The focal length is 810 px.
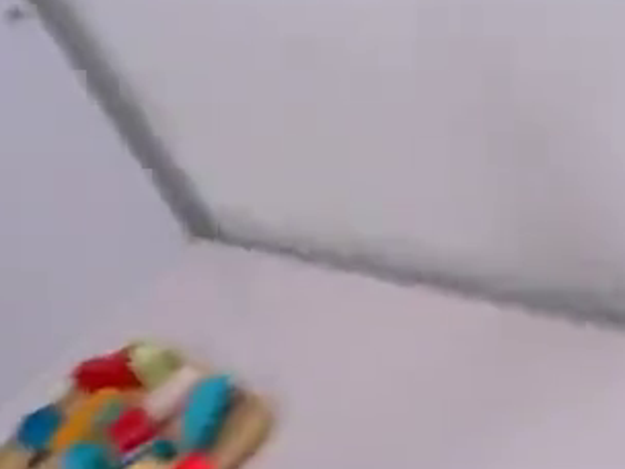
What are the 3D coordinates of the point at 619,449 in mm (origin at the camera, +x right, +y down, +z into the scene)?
(179, 126, 448)

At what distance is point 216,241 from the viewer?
974mm

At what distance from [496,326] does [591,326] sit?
0.076 meters

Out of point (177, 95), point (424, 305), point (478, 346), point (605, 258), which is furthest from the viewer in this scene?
point (177, 95)

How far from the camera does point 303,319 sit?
2.429 ft

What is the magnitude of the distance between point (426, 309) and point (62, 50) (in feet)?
1.647

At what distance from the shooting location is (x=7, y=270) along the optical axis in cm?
89.8

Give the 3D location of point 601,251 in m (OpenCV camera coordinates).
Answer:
(0.199, 0.012, 0.534)

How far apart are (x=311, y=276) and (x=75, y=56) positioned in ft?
1.185

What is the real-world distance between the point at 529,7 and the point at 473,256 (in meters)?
0.248

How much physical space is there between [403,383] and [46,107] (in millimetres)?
520

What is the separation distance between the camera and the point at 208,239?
3.257 feet

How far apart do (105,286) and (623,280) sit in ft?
2.011

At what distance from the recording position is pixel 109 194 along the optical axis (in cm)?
95.0

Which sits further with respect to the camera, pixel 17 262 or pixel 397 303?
pixel 17 262

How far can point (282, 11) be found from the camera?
634 millimetres

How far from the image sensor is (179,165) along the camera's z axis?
0.959m

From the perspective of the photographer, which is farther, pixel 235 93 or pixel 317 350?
pixel 235 93

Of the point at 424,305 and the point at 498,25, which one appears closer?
the point at 498,25

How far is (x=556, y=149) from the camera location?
50.7 cm

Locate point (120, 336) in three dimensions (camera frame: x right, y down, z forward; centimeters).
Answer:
(-19.8, 10.7, 89.2)

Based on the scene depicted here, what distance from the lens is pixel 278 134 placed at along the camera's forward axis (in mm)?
757

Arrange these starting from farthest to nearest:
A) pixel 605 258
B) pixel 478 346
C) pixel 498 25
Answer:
pixel 478 346
pixel 605 258
pixel 498 25
